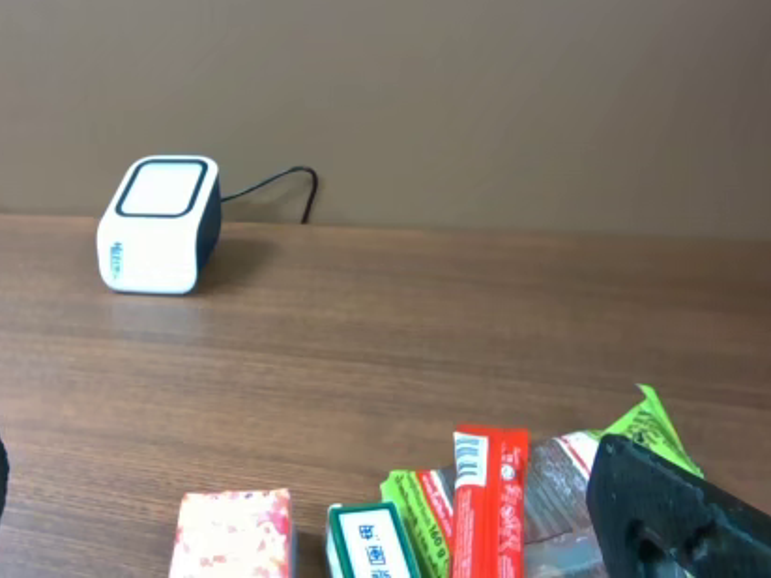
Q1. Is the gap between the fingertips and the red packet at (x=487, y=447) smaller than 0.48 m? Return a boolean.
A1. true

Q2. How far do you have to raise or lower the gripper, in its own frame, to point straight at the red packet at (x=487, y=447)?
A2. down by 0.128 m

